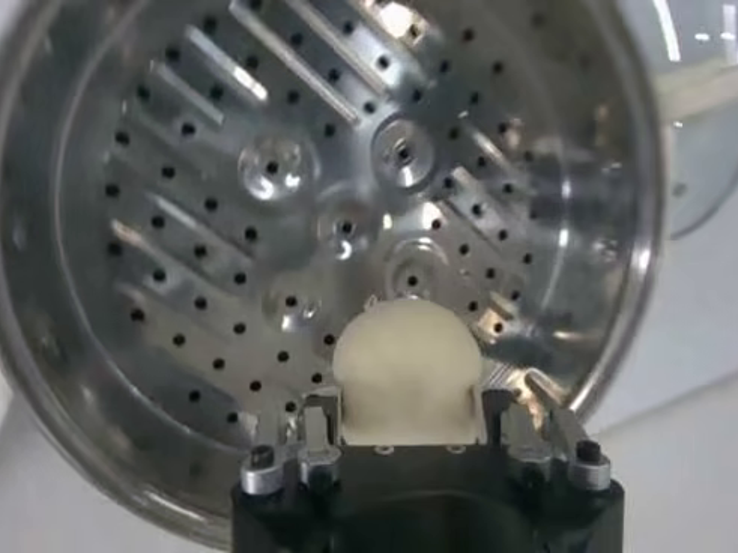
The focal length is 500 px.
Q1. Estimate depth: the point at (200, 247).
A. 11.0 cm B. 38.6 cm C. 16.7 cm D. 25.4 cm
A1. D

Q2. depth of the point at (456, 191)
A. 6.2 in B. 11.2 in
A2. B

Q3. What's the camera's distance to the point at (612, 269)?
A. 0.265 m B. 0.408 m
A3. A

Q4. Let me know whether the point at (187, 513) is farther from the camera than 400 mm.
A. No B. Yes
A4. A

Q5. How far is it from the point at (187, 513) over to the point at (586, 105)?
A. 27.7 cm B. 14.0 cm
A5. A

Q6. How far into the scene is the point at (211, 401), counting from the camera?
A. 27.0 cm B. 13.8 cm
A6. A

